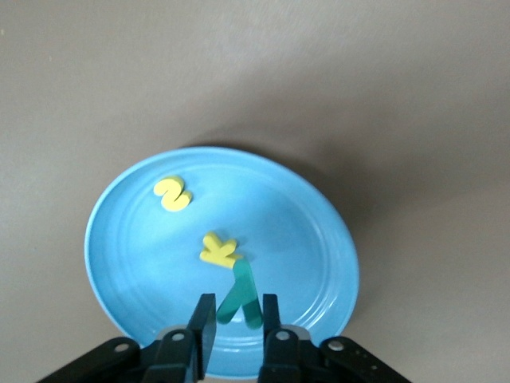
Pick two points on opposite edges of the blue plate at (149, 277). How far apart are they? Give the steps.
Actual span: about 18.6 cm
Opposite edges: (84, 248), (352, 244)
Span in the image = sqrt((352 - 84)^2 + (248 - 244)^2) = 268 px
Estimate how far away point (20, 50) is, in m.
0.20
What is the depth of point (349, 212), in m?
0.22
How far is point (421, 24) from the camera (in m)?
0.17
